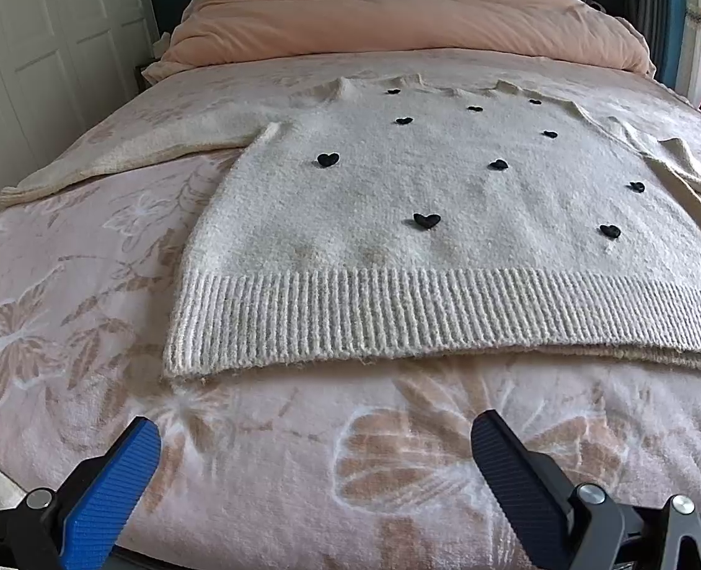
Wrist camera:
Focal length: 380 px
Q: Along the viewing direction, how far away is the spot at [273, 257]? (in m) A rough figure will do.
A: 0.23 meters
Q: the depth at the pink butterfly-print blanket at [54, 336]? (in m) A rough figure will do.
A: 0.20 meters
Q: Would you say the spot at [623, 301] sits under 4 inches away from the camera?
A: Nope
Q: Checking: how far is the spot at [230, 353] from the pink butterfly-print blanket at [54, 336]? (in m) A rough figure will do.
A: 0.14 meters
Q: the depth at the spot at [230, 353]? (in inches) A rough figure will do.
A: 7 inches
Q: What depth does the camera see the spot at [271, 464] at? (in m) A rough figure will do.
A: 0.15 meters
